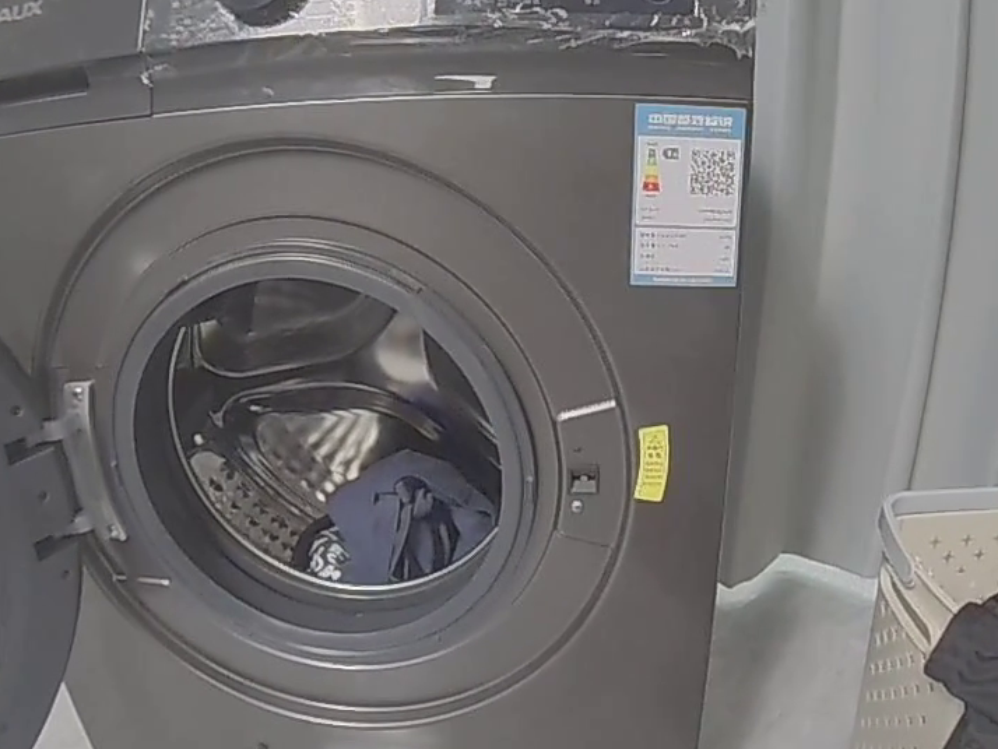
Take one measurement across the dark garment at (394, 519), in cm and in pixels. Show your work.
Real size: about 14.1 cm
Edge pixels: (341, 537), (478, 492)
Apparent size = sqrt((478 - 341)^2 + (537 - 492)^2) = 144 px
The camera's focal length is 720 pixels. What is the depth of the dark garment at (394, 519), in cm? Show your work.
Depth = focal length * real size / apparent size = 720 * 14.1 / 144 = 70.5 cm
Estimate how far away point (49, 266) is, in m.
0.43
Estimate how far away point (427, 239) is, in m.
0.44
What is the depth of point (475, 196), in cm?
42.5
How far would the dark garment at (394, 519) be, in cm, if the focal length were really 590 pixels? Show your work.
Depth = focal length * real size / apparent size = 590 * 14.1 / 144 = 57.8 cm
